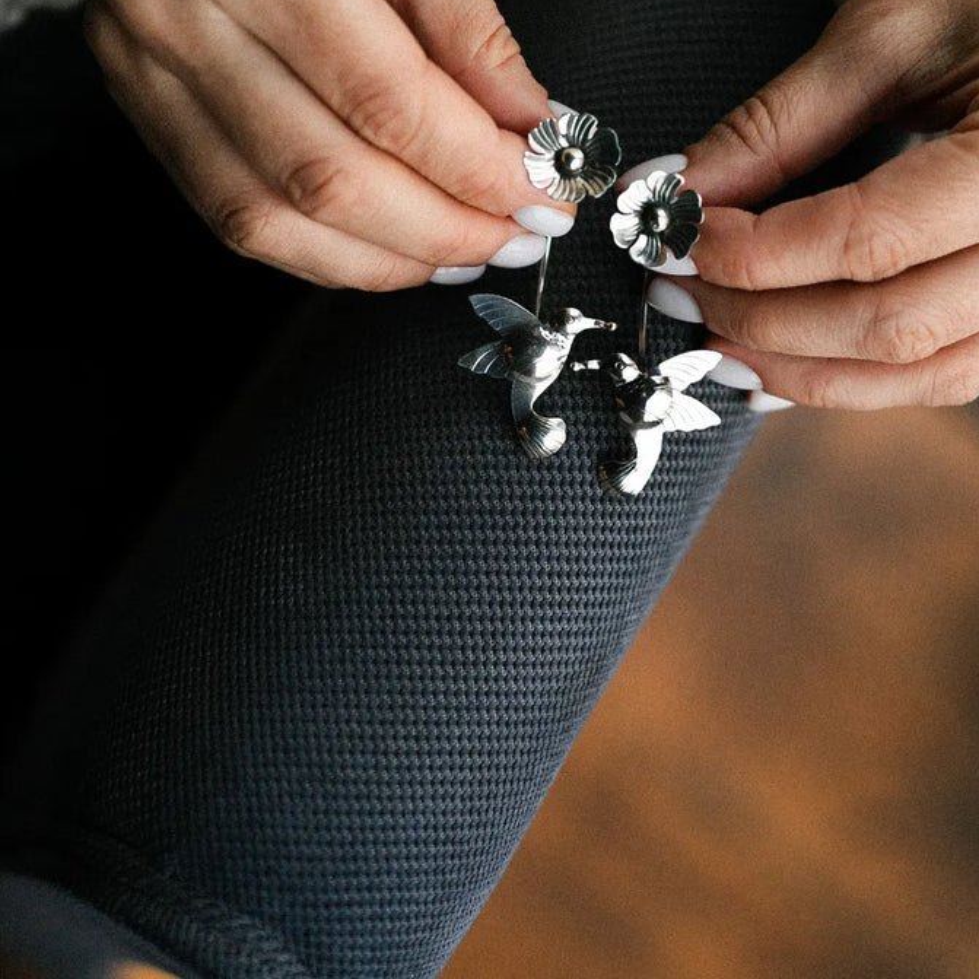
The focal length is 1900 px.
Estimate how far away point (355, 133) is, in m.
0.32
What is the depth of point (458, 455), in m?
0.33
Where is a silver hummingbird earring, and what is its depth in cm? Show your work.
Pixel: (534, 333)
Edge pixels: (520, 444), (578, 114)
Size in pixels = √((578 − 520)² + (444 − 114)²) = 335 px
Physical size ≈ 5.8 cm
Distance = focal length × physical size / size in pixels = 1900 × 5.8 / 335 = 32.9 cm
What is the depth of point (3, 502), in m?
0.40
